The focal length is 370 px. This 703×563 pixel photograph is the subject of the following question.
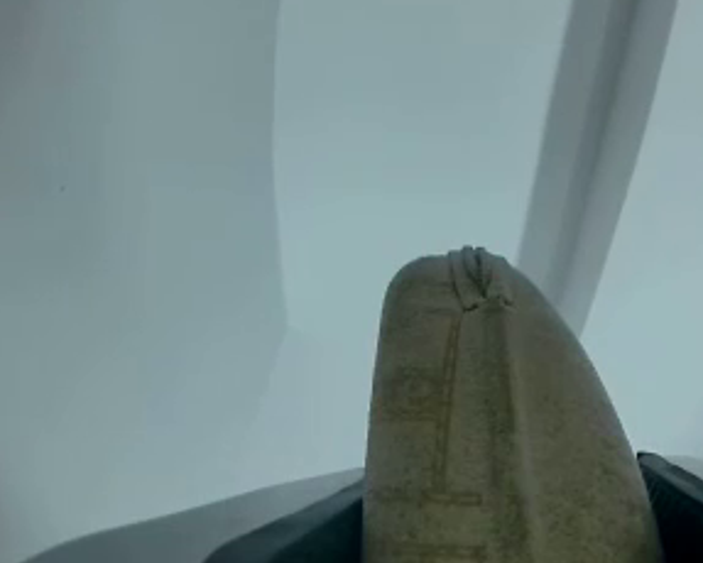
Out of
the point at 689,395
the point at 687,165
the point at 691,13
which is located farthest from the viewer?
the point at 689,395

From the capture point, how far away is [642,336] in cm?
81.1

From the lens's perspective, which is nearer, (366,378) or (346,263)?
(346,263)

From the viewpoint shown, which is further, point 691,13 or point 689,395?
point 689,395

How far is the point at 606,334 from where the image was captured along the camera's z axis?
0.809 metres

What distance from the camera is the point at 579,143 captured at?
713 millimetres

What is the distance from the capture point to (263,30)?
63.1cm

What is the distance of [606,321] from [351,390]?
77.2 cm

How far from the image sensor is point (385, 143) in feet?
2.551

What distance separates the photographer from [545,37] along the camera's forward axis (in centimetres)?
61.7

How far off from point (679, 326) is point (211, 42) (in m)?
1.271

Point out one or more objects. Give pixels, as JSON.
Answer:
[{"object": "case", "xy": [508, 510]}]

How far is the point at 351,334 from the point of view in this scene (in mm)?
1037

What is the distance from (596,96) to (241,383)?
3.153 feet

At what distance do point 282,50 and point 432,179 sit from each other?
1.347 ft

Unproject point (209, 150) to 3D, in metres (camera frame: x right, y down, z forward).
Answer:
(-0.208, -0.179, 0.542)

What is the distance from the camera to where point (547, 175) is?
76.3cm

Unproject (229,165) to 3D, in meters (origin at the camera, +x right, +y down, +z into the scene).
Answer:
(-0.202, -0.180, 0.617)
